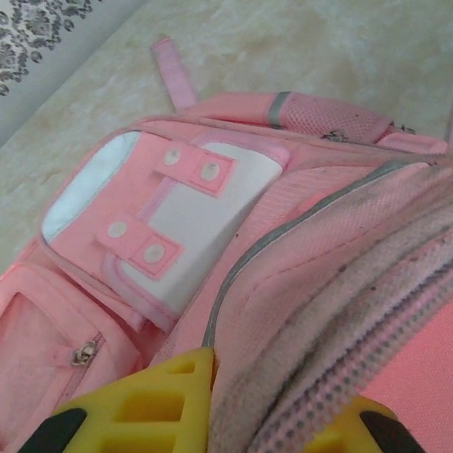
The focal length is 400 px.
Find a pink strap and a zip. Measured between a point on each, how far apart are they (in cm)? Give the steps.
Pink strap: at (169, 62), depth ≈ 47.3 cm
Zip: at (333, 388), depth ≈ 5.8 cm
Difference in the image plane ≈ 23.4 cm
Depth difference = 47.3 − 5.8 = 41.5 cm
Straight-line distance = √(difference in the image plane² + depth difference²) = √(23.4² + 41.5²) = 47.6 cm
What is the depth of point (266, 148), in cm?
23.1
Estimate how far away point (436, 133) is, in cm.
32.0
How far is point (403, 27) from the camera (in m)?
0.381
